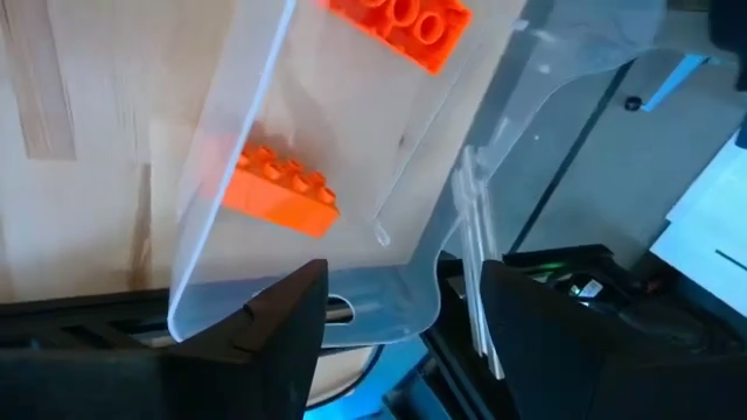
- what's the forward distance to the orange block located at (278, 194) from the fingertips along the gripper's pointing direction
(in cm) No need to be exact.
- 7 cm
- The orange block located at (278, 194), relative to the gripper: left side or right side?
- left
